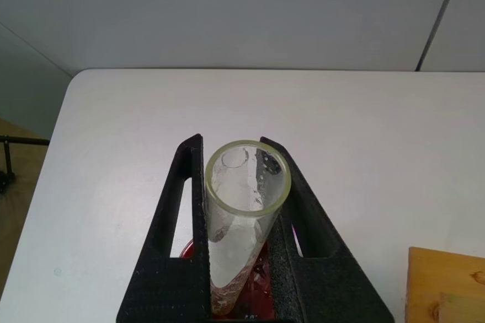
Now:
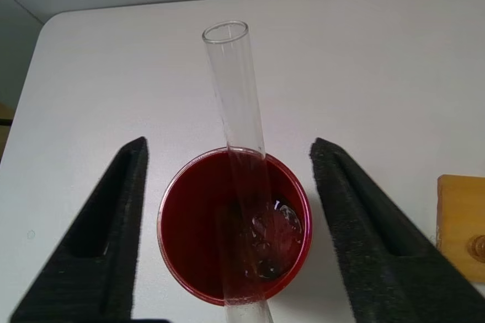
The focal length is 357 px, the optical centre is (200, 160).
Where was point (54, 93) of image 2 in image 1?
[80, 144]
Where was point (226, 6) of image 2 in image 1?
[234, 77]
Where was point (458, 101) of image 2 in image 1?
[429, 180]
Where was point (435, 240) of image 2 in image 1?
[404, 303]
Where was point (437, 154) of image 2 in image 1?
[409, 225]
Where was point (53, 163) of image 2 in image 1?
[78, 209]
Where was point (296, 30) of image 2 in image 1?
[294, 104]
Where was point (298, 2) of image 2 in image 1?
[297, 79]
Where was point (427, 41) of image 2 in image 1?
[406, 124]
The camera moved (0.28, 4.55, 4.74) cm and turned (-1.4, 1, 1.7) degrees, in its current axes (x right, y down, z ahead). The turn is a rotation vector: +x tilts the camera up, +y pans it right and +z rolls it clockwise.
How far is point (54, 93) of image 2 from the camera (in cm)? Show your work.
Match in image 1: (80, 144)
Lens distortion: small
Without the rotation = (80, 144) rotated by (1.4, -1, -1.7) degrees = (72, 139)
Disparity in y = 139 - 93 = 46 px
Pixels from centre = 139 - 160 = -21 px
Depth = (focal length × move down - pixels from centre × move ahead) / disparity = (357 × 4.55 - (-21) × 4.74) / 46 = (1624.35 - (-99.54)) / 46 = 1723.89 / 46 = 37.5 cm
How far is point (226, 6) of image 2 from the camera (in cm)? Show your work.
Match in image 1: (234, 77)
Lens distortion: small
Without the rotation = (234, 77) rotated by (1.4, -1, -1.7) degrees = (225, 67)
Disparity in y = 67 - 6 = 61 px
Pixels from centre = 67 - 160 = -93 px
Depth = (focal length × move down - pixels from centre × move ahead) / disparity = (357 × 4.55 - (-93) × 4.74) / 61 = (1624.35 - (-440.82)) / 61 = 2065.17 / 61 = 33.9 cm
